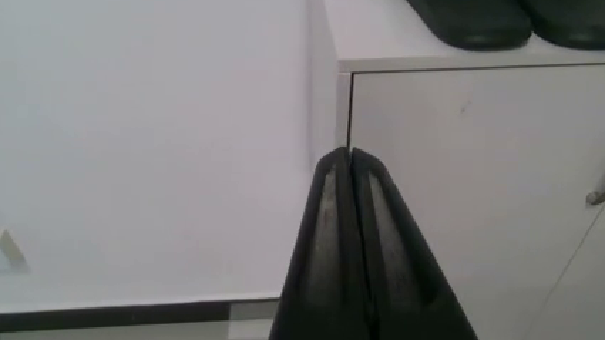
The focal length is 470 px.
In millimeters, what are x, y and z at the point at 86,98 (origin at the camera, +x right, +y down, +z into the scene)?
(-314, -102, 678)

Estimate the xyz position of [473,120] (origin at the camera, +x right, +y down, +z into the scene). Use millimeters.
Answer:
(133, -38, 363)

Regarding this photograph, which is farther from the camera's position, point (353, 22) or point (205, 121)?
point (205, 121)

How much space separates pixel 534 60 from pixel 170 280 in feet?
2.724

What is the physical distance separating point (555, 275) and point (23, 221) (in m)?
0.842

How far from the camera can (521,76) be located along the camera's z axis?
0.341 meters

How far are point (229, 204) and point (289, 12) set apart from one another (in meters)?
0.361

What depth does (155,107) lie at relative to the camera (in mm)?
694

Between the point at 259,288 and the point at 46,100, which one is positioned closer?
the point at 46,100

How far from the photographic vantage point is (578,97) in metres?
0.359

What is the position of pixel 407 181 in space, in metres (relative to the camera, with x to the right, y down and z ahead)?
(0.089, 0.010, 0.398)

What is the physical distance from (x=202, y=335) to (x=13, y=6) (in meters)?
0.732

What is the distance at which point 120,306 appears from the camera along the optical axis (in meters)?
1.005

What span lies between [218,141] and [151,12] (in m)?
0.215

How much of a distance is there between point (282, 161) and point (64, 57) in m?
0.347

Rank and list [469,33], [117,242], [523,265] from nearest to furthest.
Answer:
[469,33], [523,265], [117,242]

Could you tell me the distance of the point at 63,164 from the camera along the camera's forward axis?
751 mm

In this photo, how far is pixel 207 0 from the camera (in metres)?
0.603

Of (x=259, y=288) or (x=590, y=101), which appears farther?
(x=259, y=288)

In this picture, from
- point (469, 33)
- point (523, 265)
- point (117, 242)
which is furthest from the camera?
point (117, 242)

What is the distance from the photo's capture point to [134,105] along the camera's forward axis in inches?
27.16

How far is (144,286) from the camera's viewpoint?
968 millimetres

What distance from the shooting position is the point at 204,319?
1.045 meters
